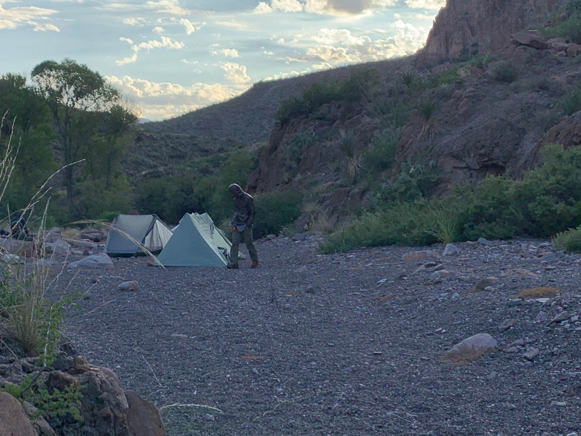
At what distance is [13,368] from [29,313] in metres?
0.73

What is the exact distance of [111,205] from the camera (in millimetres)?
27471

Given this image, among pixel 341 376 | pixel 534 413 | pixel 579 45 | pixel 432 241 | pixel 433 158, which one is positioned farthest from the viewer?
pixel 579 45

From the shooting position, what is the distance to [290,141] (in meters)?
29.3

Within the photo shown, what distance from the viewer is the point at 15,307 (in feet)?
14.3

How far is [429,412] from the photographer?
5.74 metres

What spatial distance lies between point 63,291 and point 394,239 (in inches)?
397

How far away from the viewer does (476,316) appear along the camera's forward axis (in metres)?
8.20

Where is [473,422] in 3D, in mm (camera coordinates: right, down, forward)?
(1133, 1288, 5470)

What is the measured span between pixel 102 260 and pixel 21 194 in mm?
6334

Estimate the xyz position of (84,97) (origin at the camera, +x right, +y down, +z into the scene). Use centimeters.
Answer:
(-774, -452, 3108)

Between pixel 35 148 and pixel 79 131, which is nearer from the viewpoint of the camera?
pixel 35 148

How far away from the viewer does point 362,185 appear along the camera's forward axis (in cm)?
2229

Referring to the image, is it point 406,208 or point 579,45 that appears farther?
point 579,45

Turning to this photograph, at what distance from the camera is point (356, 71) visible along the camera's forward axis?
106ft

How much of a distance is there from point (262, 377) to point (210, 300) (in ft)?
13.9

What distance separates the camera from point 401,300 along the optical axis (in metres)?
9.88

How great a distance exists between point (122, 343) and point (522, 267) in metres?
4.89

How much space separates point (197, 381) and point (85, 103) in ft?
85.5

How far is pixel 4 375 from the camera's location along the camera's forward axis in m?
3.51

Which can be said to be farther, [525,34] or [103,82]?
[103,82]

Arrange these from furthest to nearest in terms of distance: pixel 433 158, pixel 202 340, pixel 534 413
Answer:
pixel 433 158 > pixel 202 340 > pixel 534 413

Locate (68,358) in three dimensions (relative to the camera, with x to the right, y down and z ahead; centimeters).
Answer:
(-115, 73, 426)
